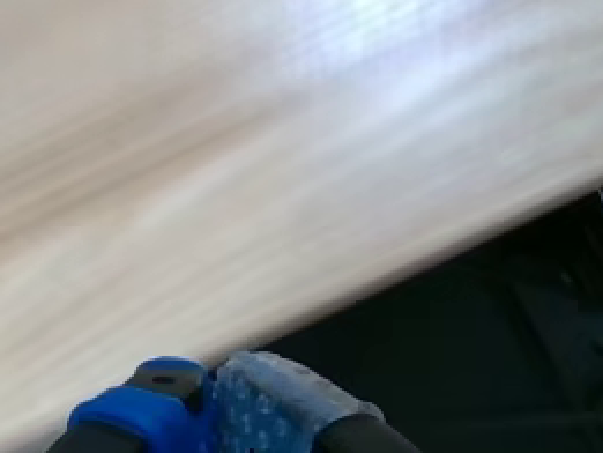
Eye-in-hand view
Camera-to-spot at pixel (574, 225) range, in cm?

40.7

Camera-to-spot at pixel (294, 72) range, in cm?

19.6

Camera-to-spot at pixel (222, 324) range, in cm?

18.2

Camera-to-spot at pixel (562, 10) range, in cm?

20.1

